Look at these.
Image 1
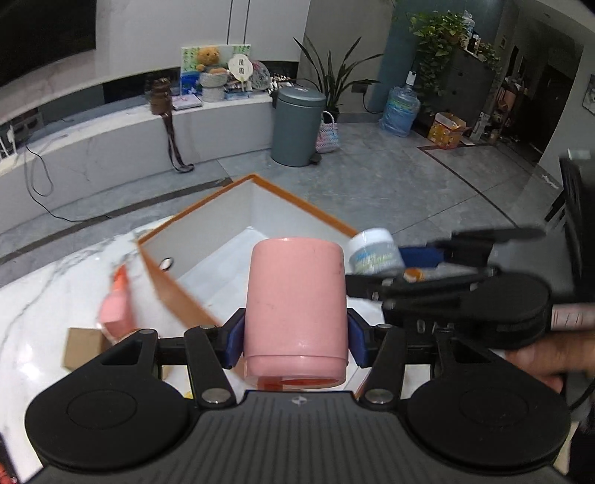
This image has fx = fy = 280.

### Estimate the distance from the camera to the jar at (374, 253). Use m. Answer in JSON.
{"answer_m": 0.180}

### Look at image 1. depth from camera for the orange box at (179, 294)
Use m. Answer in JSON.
{"answer_m": 0.269}

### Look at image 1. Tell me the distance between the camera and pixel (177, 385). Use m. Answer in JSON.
{"answer_m": 0.291}

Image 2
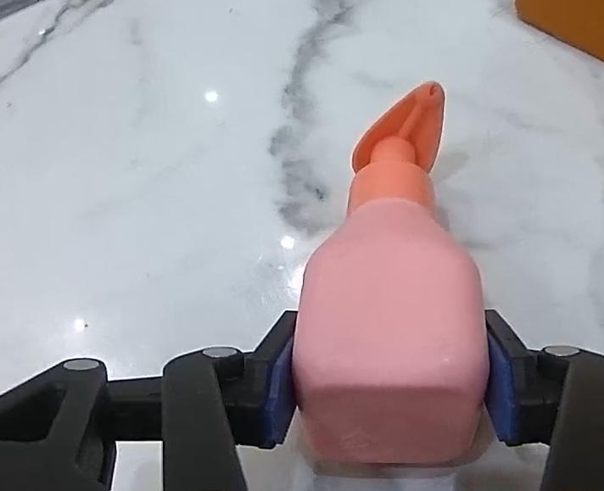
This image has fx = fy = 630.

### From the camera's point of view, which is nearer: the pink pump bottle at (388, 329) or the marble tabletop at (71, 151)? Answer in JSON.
{"answer": "pink pump bottle"}

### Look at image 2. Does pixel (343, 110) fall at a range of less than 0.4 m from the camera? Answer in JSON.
{"answer": true}

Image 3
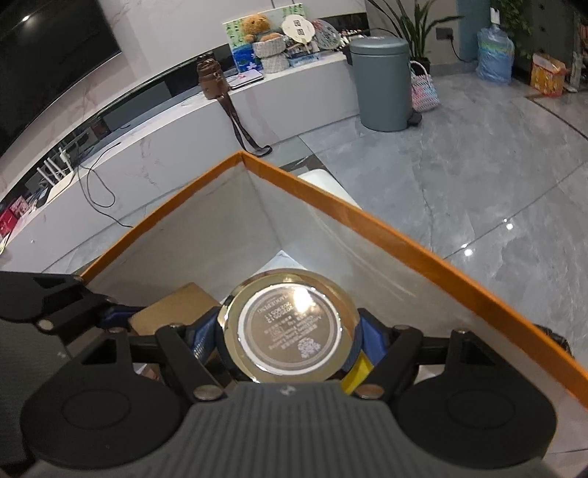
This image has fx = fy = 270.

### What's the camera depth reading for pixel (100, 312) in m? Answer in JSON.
{"answer_m": 0.139}

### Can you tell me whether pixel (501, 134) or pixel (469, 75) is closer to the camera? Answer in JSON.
{"answer": "pixel (501, 134)"}

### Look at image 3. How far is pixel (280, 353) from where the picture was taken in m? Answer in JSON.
{"answer_m": 0.106}

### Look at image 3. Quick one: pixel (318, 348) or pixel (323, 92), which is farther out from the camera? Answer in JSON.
{"answer": "pixel (323, 92)"}

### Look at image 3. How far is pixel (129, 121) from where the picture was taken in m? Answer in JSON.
{"answer_m": 1.151}

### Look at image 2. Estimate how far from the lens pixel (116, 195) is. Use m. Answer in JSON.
{"answer_m": 0.228}

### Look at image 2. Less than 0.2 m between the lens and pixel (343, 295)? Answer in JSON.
{"answer": true}

